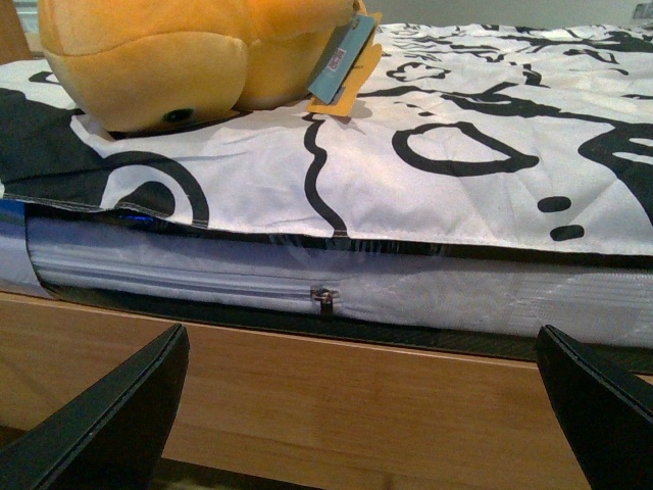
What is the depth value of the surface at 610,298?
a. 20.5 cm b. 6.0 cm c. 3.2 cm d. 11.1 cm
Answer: a
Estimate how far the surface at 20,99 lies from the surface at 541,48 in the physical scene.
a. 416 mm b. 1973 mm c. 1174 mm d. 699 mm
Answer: d
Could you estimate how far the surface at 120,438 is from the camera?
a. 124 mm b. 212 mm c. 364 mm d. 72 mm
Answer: d
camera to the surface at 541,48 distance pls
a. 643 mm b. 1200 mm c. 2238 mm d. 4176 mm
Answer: a
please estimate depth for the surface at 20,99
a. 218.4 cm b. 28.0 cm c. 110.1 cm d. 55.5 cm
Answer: b
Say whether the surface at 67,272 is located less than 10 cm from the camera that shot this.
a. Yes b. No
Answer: b
